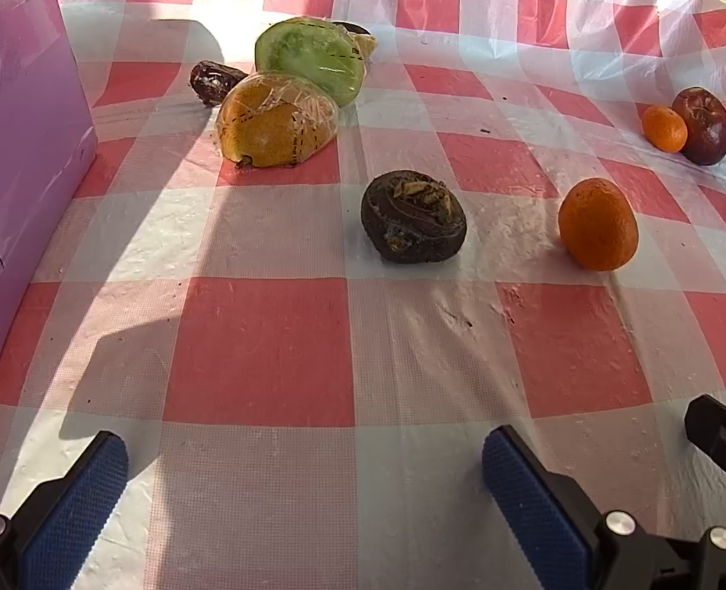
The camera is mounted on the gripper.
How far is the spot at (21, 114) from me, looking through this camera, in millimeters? Roughly 115 mm
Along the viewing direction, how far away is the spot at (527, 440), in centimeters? Roughly 12.0 cm
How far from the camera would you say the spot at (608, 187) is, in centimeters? Roughly 15.3 cm
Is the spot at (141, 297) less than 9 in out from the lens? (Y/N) Y
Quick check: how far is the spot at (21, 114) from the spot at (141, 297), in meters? Roughly 0.091 m
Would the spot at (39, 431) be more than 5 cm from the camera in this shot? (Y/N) Y
